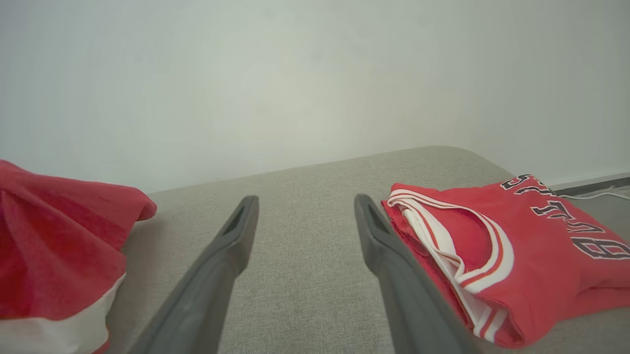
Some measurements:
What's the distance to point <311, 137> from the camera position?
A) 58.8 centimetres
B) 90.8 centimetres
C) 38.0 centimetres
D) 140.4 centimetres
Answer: A
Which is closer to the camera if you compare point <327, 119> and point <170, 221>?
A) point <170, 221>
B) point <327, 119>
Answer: A
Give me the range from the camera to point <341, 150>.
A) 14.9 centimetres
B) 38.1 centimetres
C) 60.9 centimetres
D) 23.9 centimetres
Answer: C
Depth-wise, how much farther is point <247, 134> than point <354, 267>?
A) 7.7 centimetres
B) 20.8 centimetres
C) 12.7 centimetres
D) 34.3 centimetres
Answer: D
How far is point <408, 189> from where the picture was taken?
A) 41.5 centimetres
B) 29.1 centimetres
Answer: B
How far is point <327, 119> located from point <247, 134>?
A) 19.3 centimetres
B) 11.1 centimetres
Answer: A
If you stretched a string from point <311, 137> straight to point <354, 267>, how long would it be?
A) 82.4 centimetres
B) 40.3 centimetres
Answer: B
